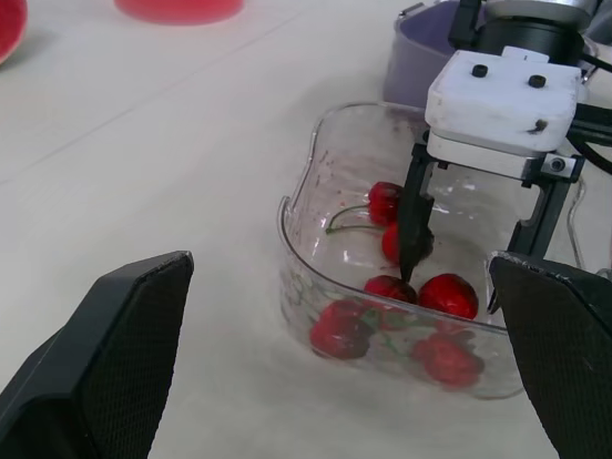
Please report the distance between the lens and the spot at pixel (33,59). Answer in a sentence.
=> I'd say 16.5 in.
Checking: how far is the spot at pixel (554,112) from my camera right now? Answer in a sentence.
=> The depth is 5.4 in.
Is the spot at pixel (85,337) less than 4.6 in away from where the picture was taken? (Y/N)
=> Y
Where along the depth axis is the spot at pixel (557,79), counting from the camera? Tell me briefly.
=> About 5.9 in from the camera.
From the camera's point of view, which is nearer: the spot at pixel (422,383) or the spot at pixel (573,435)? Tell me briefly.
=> the spot at pixel (573,435)
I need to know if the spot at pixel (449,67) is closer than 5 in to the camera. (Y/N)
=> N
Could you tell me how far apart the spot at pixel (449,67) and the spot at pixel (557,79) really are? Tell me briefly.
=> Just about 1.4 in.
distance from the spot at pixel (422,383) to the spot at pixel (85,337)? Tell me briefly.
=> Just about 7.7 in.
